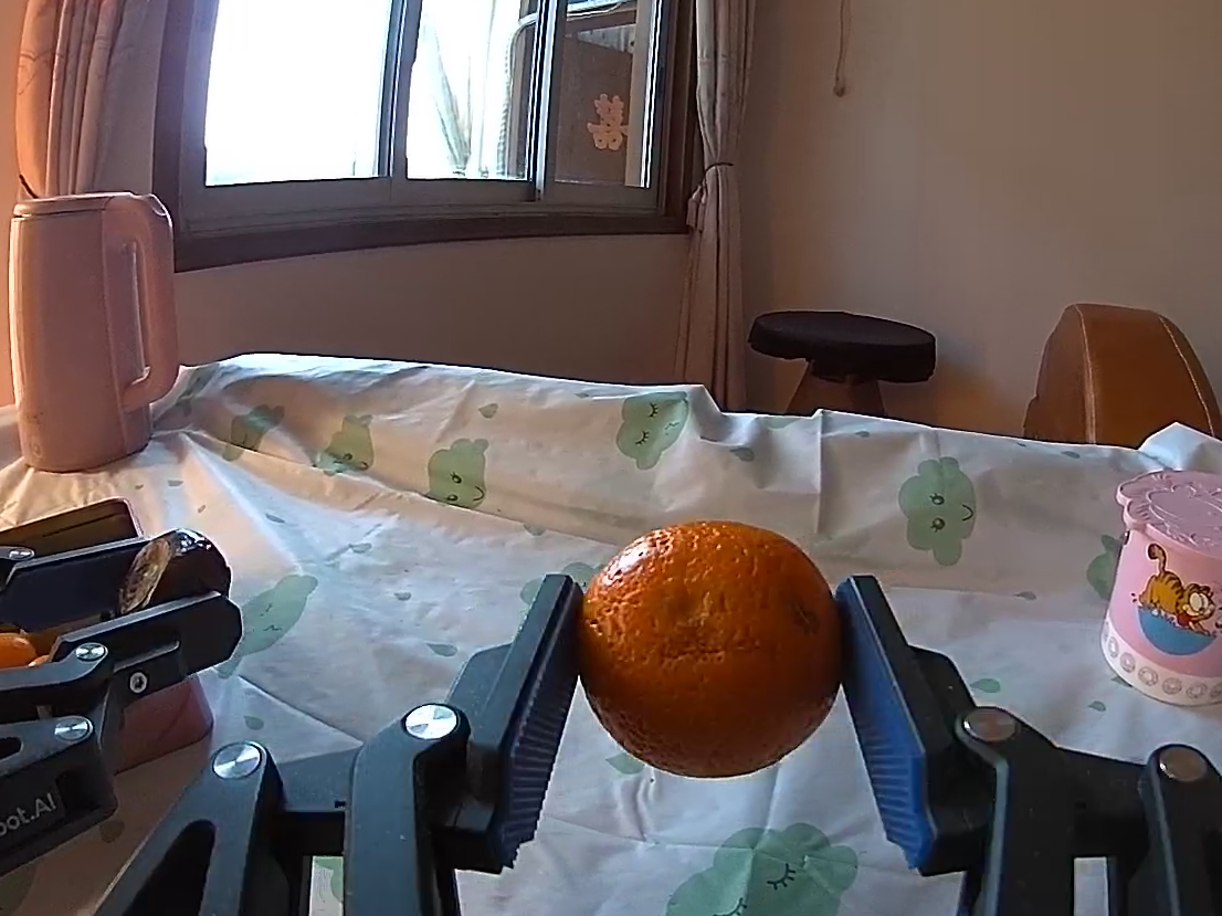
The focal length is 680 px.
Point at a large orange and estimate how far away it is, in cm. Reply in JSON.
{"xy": [710, 639], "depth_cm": 9.8}
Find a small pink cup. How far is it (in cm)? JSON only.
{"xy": [1214, 549], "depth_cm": 21.7}
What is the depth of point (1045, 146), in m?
1.996
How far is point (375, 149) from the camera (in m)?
1.392
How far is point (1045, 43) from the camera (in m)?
1.892
